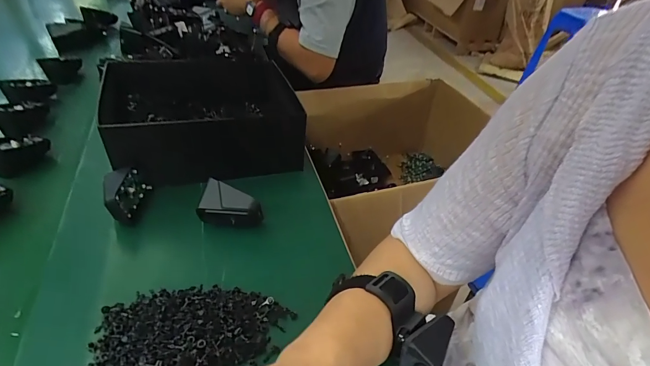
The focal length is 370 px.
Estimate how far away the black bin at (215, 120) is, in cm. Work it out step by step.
Opposite edges: (98, 124), (306, 116)
Actual span ~ 29.5 cm
Span in pixels = sqrt((306 - 98)**2 + (124 - 116)**2) = 208 px
Depth = focal length * actual span / span in pixels = 370 * 29.5 / 208 = 52.5 cm
